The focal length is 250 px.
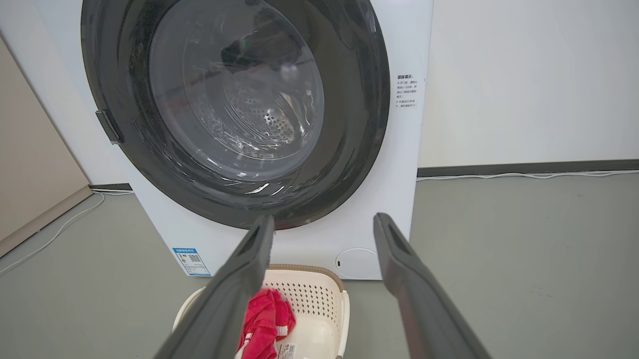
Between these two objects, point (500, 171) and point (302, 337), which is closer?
point (302, 337)

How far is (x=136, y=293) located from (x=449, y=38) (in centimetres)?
127.0

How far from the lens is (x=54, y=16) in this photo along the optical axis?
0.38 m

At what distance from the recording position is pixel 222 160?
1.701ft

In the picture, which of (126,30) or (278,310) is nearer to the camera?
(126,30)

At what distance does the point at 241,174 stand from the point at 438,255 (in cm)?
60.5

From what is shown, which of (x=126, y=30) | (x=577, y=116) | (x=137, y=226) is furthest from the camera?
(x=137, y=226)

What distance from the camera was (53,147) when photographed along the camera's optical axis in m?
1.20

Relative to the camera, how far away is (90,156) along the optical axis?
1.29 meters

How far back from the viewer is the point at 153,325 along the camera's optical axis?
25.69 inches

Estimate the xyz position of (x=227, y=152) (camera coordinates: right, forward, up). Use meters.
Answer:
(-0.195, 0.517, 0.097)

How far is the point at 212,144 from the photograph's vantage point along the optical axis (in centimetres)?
51.3

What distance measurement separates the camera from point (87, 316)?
2.289 feet

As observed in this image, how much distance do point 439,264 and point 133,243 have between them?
1131mm

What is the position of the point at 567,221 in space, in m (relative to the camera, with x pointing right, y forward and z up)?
(0.808, 0.778, -0.076)

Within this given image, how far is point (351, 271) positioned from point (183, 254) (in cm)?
47.4

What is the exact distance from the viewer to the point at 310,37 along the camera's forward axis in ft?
1.16

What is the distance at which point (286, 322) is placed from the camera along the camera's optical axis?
55.9 centimetres

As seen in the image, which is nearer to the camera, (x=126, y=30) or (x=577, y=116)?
(x=126, y=30)

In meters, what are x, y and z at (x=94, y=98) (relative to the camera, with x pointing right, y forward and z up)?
(-0.410, 0.429, 0.180)

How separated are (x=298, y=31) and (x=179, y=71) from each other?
0.770ft

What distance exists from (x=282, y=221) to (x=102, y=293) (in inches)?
28.26

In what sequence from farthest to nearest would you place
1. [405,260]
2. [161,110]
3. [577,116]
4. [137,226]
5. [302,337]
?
[137,226], [577,116], [302,337], [161,110], [405,260]
